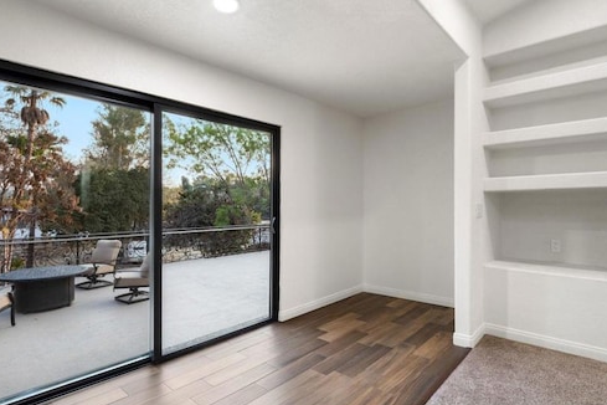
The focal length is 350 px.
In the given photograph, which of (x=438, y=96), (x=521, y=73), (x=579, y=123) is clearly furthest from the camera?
(x=438, y=96)

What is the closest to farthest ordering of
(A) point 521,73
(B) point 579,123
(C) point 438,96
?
(B) point 579,123
(A) point 521,73
(C) point 438,96

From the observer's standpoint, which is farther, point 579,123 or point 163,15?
point 579,123

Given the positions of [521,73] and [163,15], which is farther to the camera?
[521,73]

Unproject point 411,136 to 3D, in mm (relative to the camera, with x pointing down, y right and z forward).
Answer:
(-823, 1346, 4371)

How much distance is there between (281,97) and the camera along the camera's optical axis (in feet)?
11.9

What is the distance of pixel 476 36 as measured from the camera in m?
3.07

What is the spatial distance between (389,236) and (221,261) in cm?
226

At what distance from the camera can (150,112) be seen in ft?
8.80

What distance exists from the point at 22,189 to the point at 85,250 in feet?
1.74

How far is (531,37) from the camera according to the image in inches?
116

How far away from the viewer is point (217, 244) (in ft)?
10.7

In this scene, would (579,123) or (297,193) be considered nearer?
(579,123)

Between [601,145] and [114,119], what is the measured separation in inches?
154

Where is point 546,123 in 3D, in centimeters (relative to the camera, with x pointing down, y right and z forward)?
(-73, 225, 323)

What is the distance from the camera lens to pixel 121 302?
273cm

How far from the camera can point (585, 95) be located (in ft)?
9.98

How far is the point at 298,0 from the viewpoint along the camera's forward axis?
2.17 meters

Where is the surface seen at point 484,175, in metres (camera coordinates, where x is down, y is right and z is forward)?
(-0.24, 1.68, 3.24)

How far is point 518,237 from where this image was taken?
3.45 meters

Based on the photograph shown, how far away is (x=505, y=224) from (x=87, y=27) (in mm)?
3870

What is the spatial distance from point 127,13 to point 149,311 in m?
2.09

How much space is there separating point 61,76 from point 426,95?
11.0 ft
